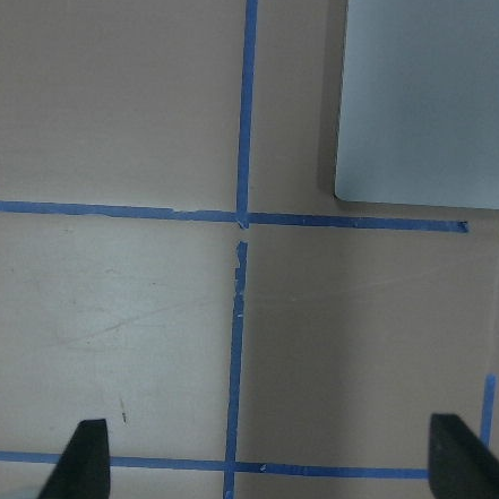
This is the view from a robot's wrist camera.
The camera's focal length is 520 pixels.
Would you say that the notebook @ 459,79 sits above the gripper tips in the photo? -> Yes.
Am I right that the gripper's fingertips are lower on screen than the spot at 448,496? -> No.
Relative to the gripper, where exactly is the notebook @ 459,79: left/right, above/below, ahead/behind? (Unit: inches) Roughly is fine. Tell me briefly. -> Travel 7 inches to the right, 6 inches up and 12 inches forward.
